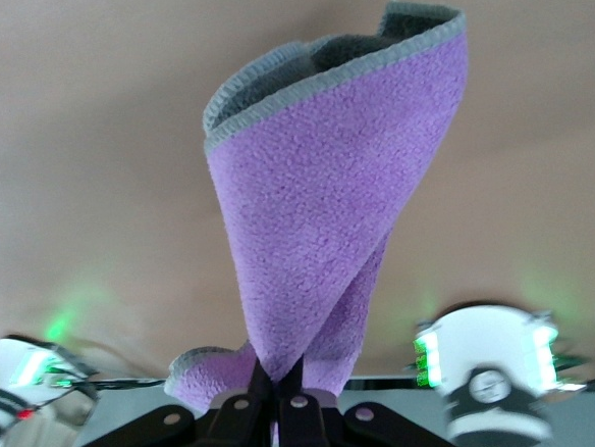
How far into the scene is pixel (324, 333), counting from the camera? About 16.0 centimeters.
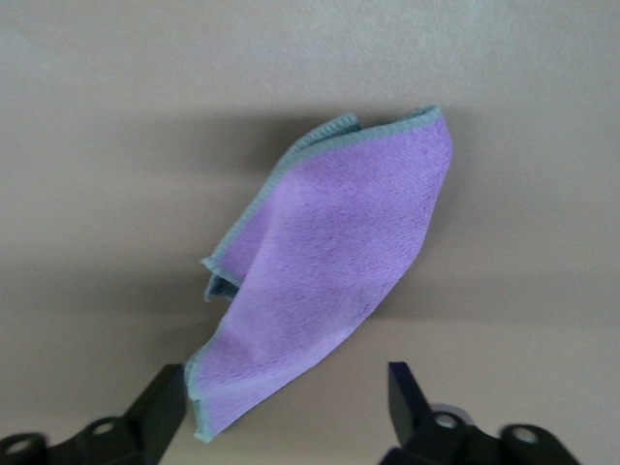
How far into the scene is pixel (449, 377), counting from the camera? About 25.4 centimeters.
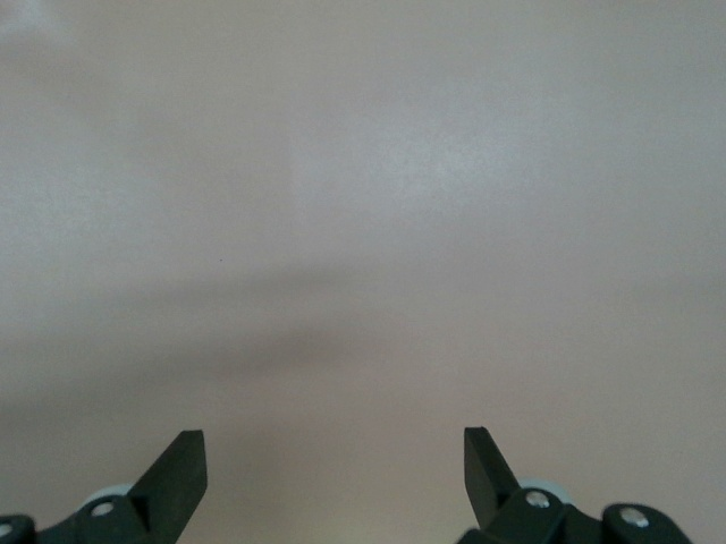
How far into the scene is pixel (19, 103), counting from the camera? About 58.5 centimeters.
